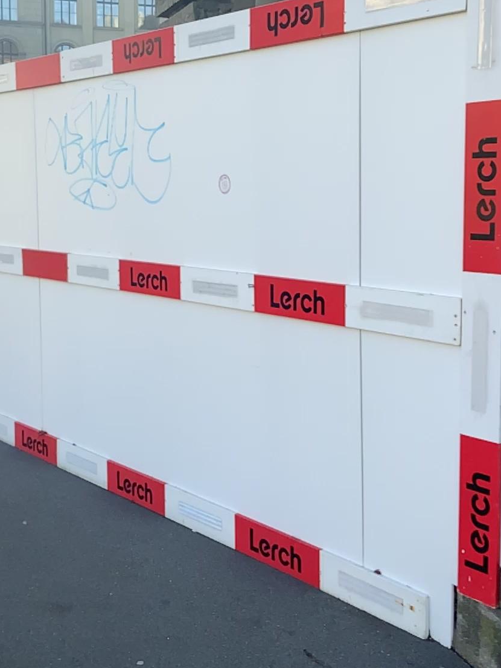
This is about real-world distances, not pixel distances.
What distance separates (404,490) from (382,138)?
3.81 feet

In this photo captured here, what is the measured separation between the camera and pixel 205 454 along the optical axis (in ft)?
13.4

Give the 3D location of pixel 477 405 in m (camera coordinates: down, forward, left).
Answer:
(0.21, 2.92, -0.68)

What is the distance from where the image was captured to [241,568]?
3.79 metres

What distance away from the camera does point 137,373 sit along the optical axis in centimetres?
446

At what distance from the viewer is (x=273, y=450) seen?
12.3 feet

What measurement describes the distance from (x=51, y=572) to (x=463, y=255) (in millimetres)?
1987

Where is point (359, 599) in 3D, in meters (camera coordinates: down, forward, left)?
(0.93, 3.44, -0.38)

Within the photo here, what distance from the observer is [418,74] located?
3.00 m

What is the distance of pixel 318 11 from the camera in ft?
10.7

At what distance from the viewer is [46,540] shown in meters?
4.02

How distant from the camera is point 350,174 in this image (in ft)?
10.6

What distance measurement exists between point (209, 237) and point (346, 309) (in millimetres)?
824

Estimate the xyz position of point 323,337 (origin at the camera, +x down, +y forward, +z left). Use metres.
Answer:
(0.01, 3.43, -0.26)

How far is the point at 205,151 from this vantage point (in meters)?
3.85

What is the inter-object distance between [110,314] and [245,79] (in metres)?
1.48
